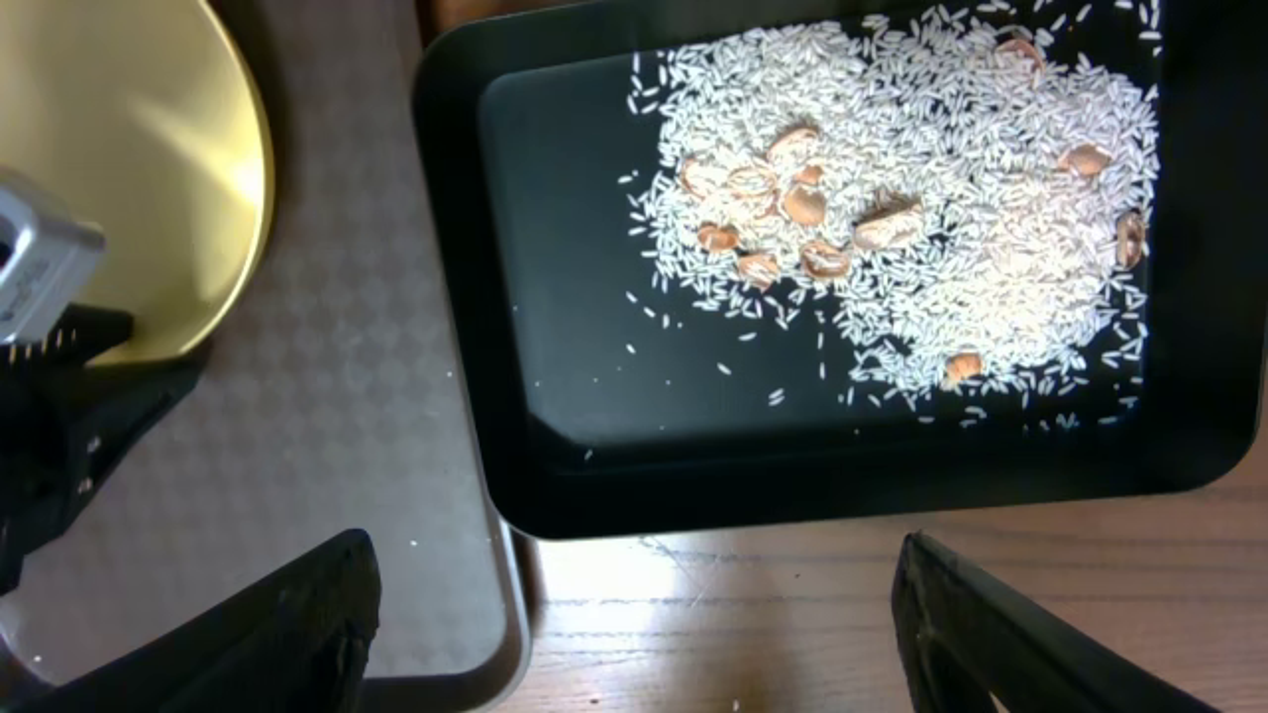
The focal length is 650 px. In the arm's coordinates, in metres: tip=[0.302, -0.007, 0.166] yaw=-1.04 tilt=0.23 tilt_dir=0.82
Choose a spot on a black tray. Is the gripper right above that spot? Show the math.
Black tray: at (706, 458)
Spot straight below the gripper: (658, 349)
Error right in the image ≈ 0.021 m
Error up in the image ≈ -0.047 m
Image right, in the arm's axes = (cos(yaw), sin(yaw)) = (cos(-1.04), sin(-1.04)) = (0.506, -0.862)
Image up, in the arm's axes = (-sin(yaw), cos(yaw)) = (0.862, 0.506)
Move = error right × image right + error up × image up = 0.021 × (0.506, -0.862) + (-0.047) × (0.862, 0.506) = (-0.030, -0.042) m
New position = tip + move = (0.302, -0.007) + (-0.030, -0.042) = (0.272, -0.049) m
Distance to move = √((-0.030)² + (-0.042)²) = 0.052 m
Lined up (within 0.02 m)? 0.052 ≥ 0.02, so no
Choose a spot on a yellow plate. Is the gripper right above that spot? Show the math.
Yellow plate: at (133, 127)
Spot straight below the gripper: (658, 349)
Error right in the image ≈ -0.217 m
Error up in the image ≈ 0.090 m
Image right, in the arm's axes = (cos(yaw), sin(yaw)) = (cos(-1.04), sin(-1.04)) = (0.506, -0.862)
Image up, in the arm's axes = (-sin(yaw), cos(yaw)) = (0.862, 0.506)
Move = error right × image right + error up × image up = -0.217 × (0.506, -0.862) + 0.090 × (0.862, 0.506) = (-0.032, 0.233) m
New position = tip + move = (0.302, -0.007) + (-0.032, 0.233) = (0.270, 0.226) m
Distance to move = √((-0.032)² + 0.233²) = 0.235 m
Lined up (within 0.02 m)? 0.235 ≥ 0.02, so no
